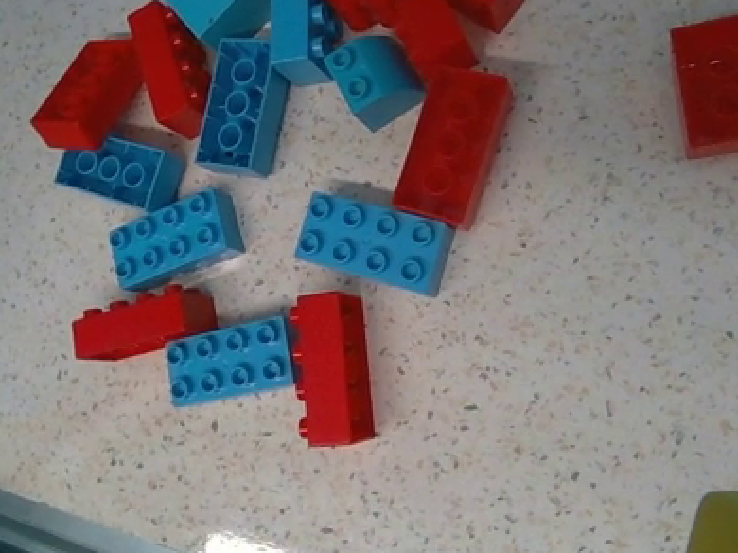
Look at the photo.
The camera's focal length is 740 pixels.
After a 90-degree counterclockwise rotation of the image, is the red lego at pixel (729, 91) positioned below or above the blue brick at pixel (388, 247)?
above
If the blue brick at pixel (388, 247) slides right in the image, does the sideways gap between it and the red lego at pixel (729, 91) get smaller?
yes
